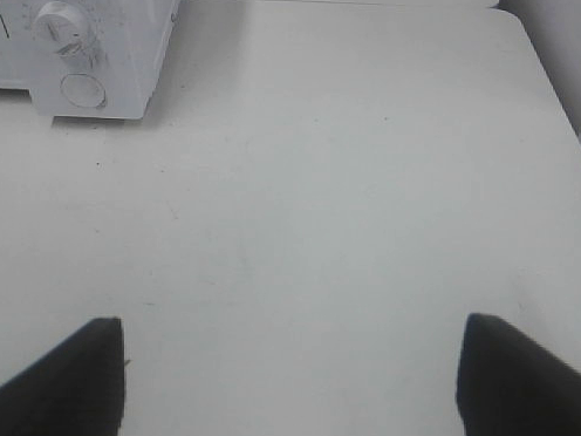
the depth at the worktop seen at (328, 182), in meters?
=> 0.486
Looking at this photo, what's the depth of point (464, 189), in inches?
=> 19.1
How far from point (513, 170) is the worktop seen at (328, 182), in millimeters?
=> 161
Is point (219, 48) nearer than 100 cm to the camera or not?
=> Yes
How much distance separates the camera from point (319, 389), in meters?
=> 0.360
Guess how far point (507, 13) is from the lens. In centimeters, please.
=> 67.6
